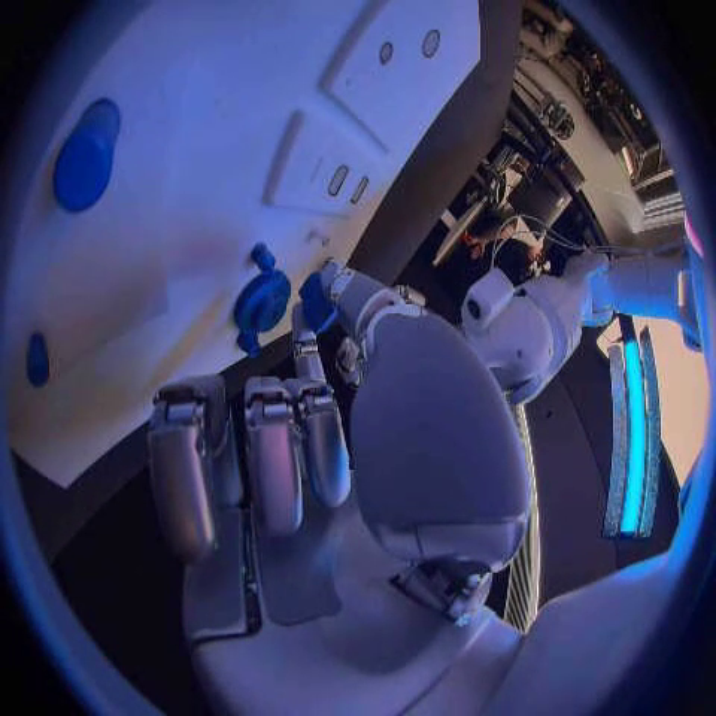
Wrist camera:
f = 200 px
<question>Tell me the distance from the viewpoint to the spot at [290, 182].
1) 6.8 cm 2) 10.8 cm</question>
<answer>2) 10.8 cm</answer>
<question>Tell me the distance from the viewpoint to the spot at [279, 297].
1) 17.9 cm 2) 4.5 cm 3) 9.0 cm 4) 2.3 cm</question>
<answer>1) 17.9 cm</answer>
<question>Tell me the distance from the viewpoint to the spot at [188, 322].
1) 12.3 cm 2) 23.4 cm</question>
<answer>1) 12.3 cm</answer>
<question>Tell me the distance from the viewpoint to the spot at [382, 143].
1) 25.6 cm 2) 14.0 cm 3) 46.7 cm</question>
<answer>2) 14.0 cm</answer>
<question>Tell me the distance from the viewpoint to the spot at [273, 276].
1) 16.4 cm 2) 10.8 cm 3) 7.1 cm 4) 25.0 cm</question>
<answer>1) 16.4 cm</answer>
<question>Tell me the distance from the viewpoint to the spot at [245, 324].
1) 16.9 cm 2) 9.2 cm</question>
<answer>1) 16.9 cm</answer>
